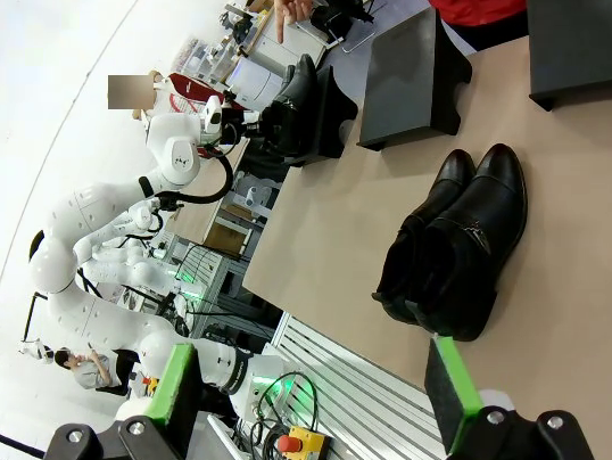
Depth of point (262, 18) from the viewer? Report lengths in centimeters. -> 400.6
Determine whether point (274, 352) or point (145, 19) is closer to the camera. -> point (274, 352)
How far off is point (570, 442) from whoever took this picture? Report lengths in centimeters. -> 7.9
Check: point (185, 117) nearer than 40cm to camera? Write 1 for yes and 0 for no. -> 0
Find the real distance, not the image one, between point (570, 442) and point (531, 37). Report lengths in centimeters. -> 54.7
